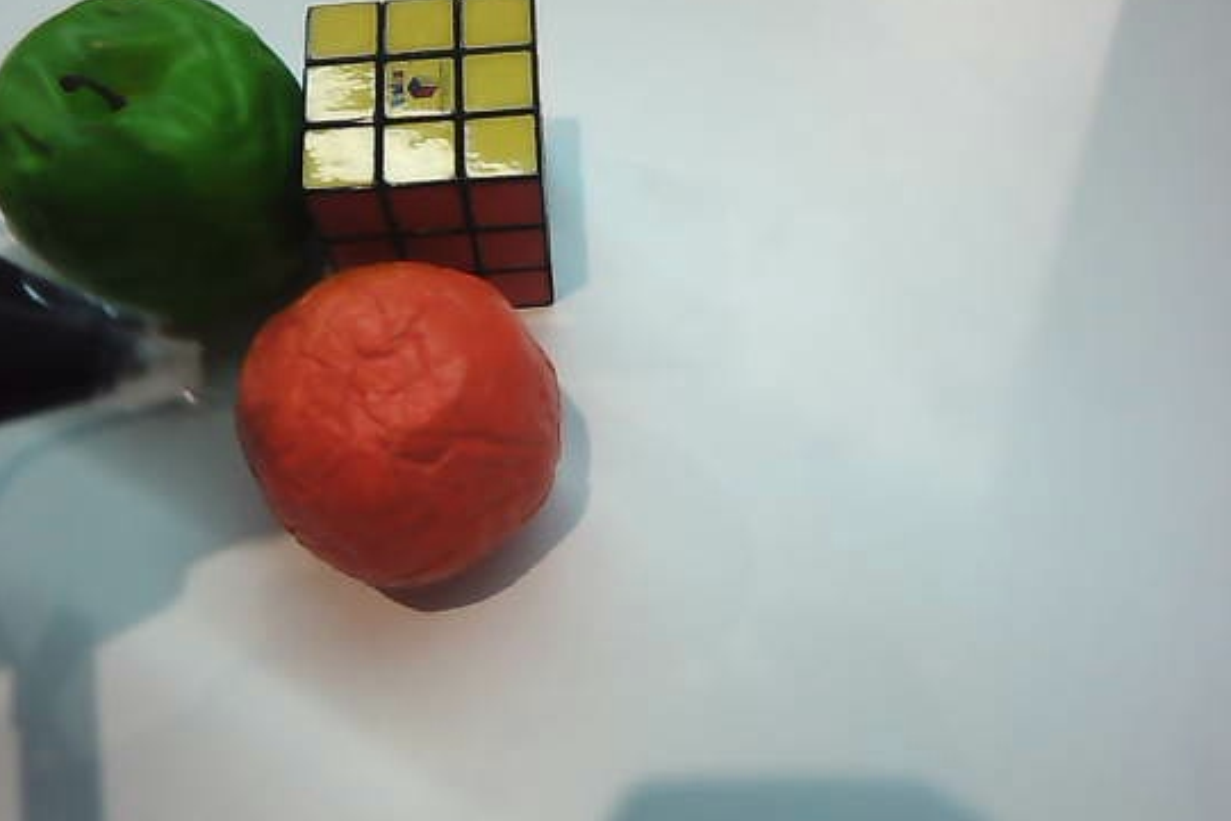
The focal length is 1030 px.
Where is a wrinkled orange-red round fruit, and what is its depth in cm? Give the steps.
Position in the image: (399, 392)
Edges: (313, 289), (488, 550)
Apparent size = √((488 − 313)² + (550 − 289)²) = 314 px
True size ≈ 6.7 cm
Depth = focal length × true size ÷ apparent size = 1030 × 6.7 ÷ 314 = 22.0 cm
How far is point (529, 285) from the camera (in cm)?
28.0
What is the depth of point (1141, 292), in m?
0.28
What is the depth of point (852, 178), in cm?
29.8
